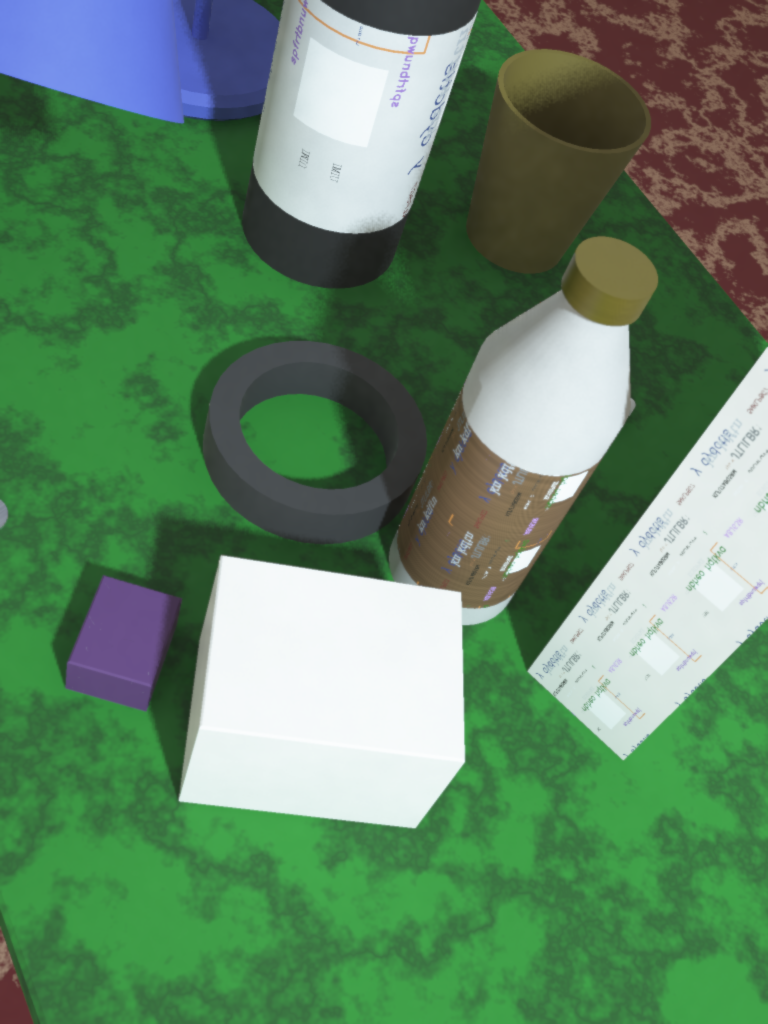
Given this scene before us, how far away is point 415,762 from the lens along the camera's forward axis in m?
0.417

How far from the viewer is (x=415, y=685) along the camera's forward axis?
42.8 cm

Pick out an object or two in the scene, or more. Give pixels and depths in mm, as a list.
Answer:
- block (123, 643): 458 mm

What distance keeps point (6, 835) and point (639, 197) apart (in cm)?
54.8

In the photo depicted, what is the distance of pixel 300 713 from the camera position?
1.344 ft

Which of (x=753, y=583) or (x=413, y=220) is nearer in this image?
(x=753, y=583)

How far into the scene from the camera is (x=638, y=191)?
0.757 m

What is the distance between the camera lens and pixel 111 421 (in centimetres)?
54.7

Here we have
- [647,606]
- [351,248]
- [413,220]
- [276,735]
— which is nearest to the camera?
[276,735]

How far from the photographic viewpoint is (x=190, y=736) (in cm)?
44.3

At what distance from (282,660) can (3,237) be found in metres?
0.306

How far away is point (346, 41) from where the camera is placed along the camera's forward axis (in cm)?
51.8

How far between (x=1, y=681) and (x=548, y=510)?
22.6 cm

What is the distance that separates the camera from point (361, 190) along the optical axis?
58.1 centimetres

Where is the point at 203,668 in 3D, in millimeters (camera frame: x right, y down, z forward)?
(-67, 58, 431)

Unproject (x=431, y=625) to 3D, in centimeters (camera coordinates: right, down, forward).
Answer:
(1.8, 4.3, 44.4)

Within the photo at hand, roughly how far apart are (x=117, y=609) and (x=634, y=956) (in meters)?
0.246

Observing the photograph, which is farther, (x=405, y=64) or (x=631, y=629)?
(x=405, y=64)
